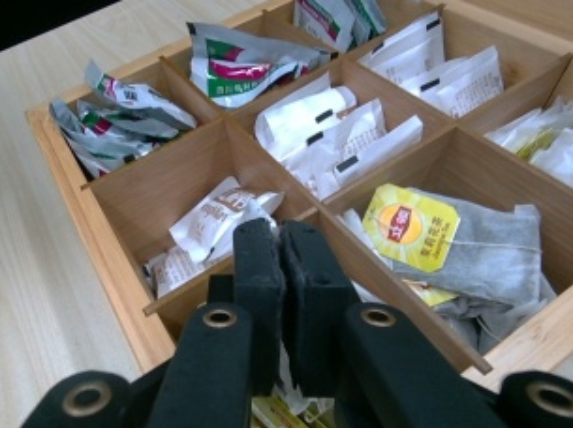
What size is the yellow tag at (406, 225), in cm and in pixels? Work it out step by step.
Actual span ≈ 3.2 cm
Edge pixels: (366, 210), (450, 243)
Span in pixels = √((450 − 366)² + (243 − 210)²) = 90 px
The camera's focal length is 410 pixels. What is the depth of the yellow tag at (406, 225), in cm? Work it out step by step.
Distance from the camera = focal length × actual span ÷ span in pixels = 410 × 3.2 ÷ 90 = 14.6 cm
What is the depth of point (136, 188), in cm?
18.7
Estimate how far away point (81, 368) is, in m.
0.204
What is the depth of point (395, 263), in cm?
14.9
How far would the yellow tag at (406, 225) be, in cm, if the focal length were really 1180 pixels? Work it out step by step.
Distance from the camera = focal length × actual span ÷ span in pixels = 1180 × 3.2 ÷ 90 = 42.0 cm
